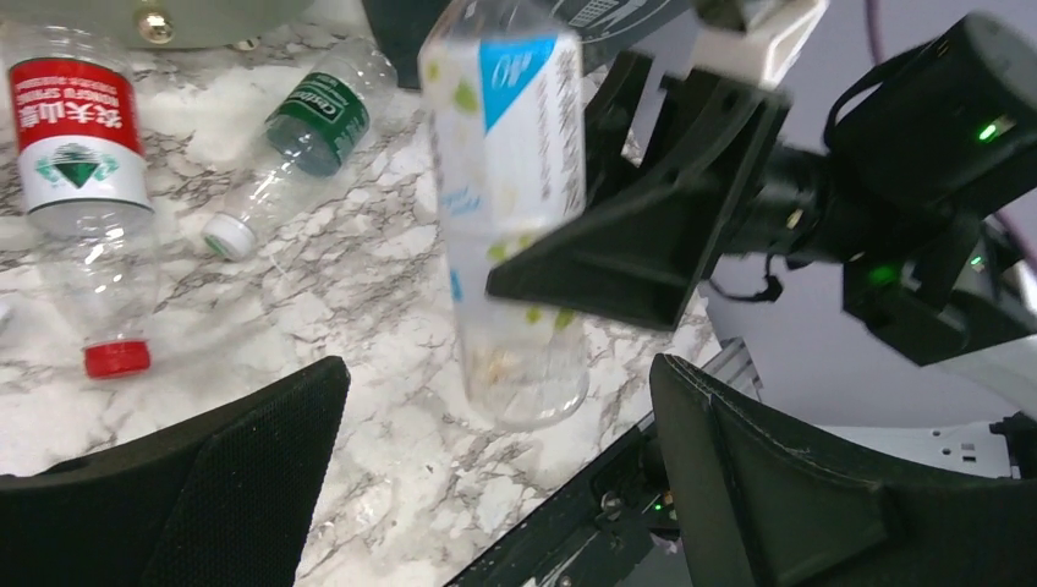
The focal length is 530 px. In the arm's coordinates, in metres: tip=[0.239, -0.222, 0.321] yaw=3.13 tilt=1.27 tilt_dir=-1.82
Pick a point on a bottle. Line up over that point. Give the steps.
Bottle: at (318, 122)
Going straight down, the gripper lands at: (247, 433)
Gap right in the picture ~ 0.004 m
Gap up in the picture ~ 0.232 m
Picture right, in the arm's axes = (cos(yaw), sin(yaw)) = (cos(3.13), sin(3.13)) = (-1.000, 0.012)
Picture up, in the arm's axes = (-sin(yaw), cos(yaw)) = (-0.012, -1.000)
Move = gap right * picture right + gap up * picture up = 0.004 * (-1.000, 0.012) + 0.232 * (-0.012, -1.000) = (-0.007, -0.232) m
Target = tip + move = (0.239, -0.222) + (-0.007, -0.232) = (0.232, -0.454) m
Distance to move = sqrt((-0.007)**2 + (-0.232)**2) = 0.232 m
Already lined up (within 0.02 m)? 0.232 >= 0.02, so no
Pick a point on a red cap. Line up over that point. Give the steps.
Red cap: at (116, 360)
Going straight down, the gripper lands at: (247, 433)
Gap right in the picture ~ -0.085 m
Gap up in the picture ~ 0.036 m
Picture right, in the arm's axes = (cos(yaw), sin(yaw)) = (cos(3.13), sin(3.13)) = (-1.000, 0.012)
Picture up, in the arm's axes = (-sin(yaw), cos(yaw)) = (-0.012, -1.000)
Move = gap right * picture right + gap up * picture up = -0.085 * (-1.000, 0.012) + 0.036 * (-0.012, -1.000) = (0.085, -0.037) m
Target = tip + move = (0.239, -0.222) + (0.085, -0.037) = (0.324, -0.259) m
Distance to move = sqrt(0.085**2 + (-0.037)**2) = 0.093 m
Already lined up (within 0.02 m)? 0.093 >= 0.02, so no
